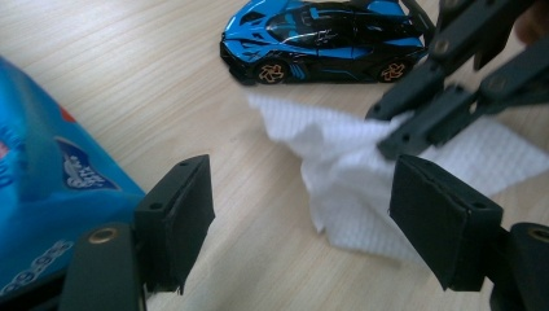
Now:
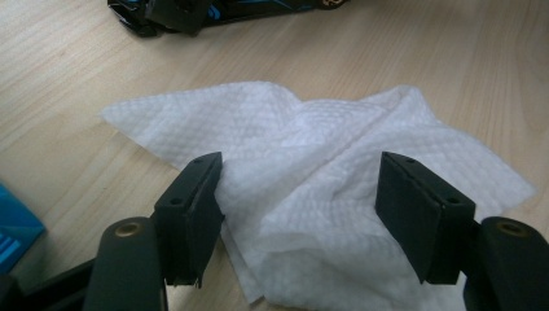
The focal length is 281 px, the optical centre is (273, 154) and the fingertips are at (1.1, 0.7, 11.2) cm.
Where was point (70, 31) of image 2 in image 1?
[180, 71]
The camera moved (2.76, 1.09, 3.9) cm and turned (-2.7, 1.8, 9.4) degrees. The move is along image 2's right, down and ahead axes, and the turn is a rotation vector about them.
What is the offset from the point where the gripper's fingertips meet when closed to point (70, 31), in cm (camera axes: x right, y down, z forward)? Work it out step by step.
In image 1: (180, 71)
Lens distortion: small
Without the rotation = (180, 71) rotated by (2.7, -1.8, -9.4) degrees = (155, 73)
Shift in x = 155 - 70 = 85 px
Pixels from centre = 155 - 273 = -118 px
Depth = (focal length · move right - pixels from centre · move ahead) / shift = (281 · 2.76 - (-118) · 3.9) / 85 = (775.56 - (-460.2)) / 85 = 1235.76 / 85 = 14.5 cm
Right of the camera = (x - centre x) · depth / focal length = (70 - 273) · 14.5 / 281 = -10.5 cm
Down from the camera = (y - centre y) · depth / focal length = (31 - 154) · 14.5 / 281 = -6.3 cm
From the fingertips = (right, down, depth) - fingertips = (-10.5, -6.3, 14.5) - (1.1, 0.7, 11.2) = (-11.6, -7.0, 3.3) cm
If I closed now, would that point be between the fingertips? no
